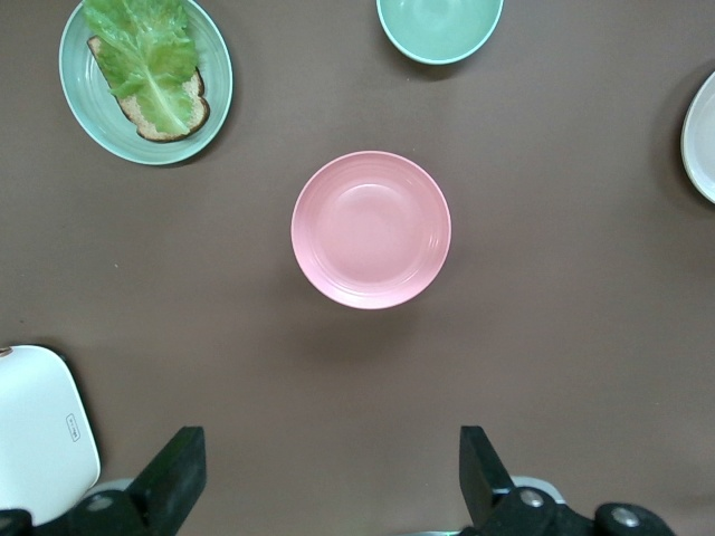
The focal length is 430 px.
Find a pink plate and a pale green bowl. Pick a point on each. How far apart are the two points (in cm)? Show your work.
Pink plate: pixel (371, 229), depth ≈ 55.7 cm
Pale green bowl: pixel (436, 32), depth ≈ 49.8 cm
Gap across the image ≈ 23.4 cm
Depth gap = 55.7 - 49.8 = 5.9 cm
Total distance = √(gap across the image² + depth gap²) = √(23.4² + 5.9²) = 24.1 cm
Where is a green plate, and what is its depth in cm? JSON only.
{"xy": [95, 108], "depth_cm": 51.7}
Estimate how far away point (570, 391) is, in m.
0.608
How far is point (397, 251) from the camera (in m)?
0.562
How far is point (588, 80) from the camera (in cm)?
51.8
